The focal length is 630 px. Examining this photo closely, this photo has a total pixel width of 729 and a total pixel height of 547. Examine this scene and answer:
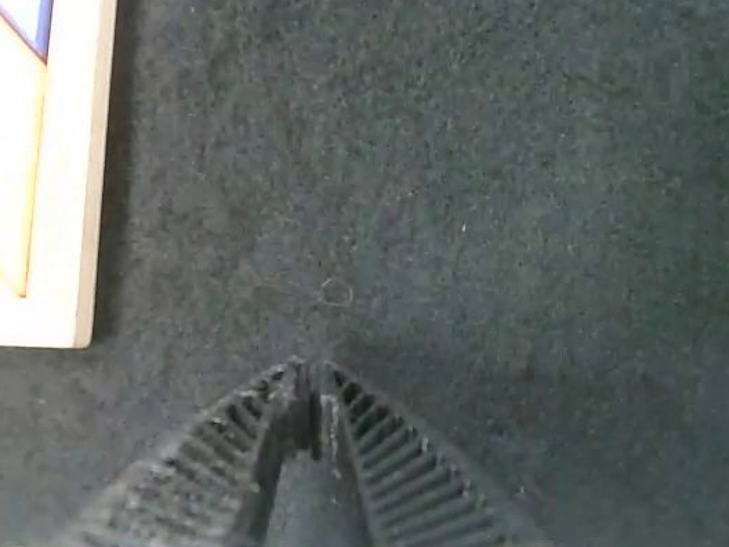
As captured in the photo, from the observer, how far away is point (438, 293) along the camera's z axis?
13.6 cm

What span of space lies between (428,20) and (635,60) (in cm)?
4.6

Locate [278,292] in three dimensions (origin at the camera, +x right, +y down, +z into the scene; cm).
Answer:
(-1.9, 0.4, 13.5)

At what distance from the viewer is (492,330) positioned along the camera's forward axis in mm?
135

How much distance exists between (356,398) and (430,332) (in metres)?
0.027

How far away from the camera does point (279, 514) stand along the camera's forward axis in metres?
0.131

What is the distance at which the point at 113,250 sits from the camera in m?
0.135

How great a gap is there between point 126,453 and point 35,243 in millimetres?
49

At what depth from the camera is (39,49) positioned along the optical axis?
0.136 m

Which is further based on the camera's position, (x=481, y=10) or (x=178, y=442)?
(x=481, y=10)

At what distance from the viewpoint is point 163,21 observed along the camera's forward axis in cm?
13.9

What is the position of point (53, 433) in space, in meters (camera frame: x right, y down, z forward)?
(-0.066, 0.034, 0.132)

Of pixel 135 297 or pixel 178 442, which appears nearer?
pixel 178 442

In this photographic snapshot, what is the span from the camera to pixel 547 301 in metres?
0.136

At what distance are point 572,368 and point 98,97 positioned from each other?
0.387 ft

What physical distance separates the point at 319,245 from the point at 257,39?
0.157 feet

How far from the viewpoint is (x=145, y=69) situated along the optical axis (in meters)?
0.139

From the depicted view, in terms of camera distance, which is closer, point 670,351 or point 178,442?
point 178,442

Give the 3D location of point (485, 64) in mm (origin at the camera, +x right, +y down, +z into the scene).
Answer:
(26, -46, 140)

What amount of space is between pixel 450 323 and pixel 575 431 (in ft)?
0.113

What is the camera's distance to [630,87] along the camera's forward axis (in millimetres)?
140
